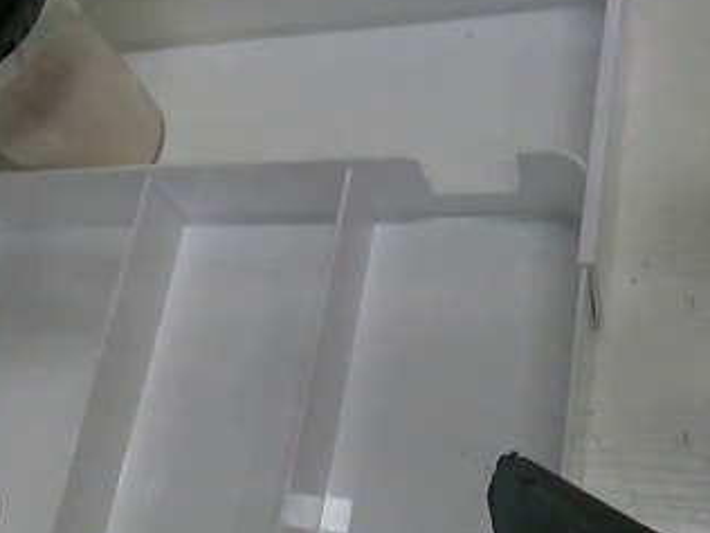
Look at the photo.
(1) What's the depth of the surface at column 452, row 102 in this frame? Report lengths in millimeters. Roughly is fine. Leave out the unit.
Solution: 350
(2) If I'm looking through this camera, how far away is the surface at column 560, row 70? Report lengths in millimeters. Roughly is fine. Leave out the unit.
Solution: 343
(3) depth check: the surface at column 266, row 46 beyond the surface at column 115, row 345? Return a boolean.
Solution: true
